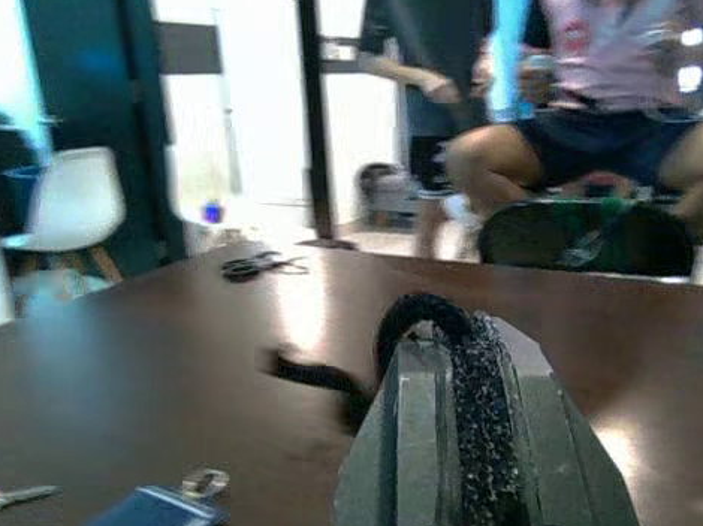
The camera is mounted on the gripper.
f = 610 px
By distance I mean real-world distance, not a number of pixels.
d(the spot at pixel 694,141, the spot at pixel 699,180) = 7 cm.
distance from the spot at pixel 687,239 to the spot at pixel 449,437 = 102 cm.
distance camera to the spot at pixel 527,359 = 9 cm.
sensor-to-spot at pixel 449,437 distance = 8 cm.
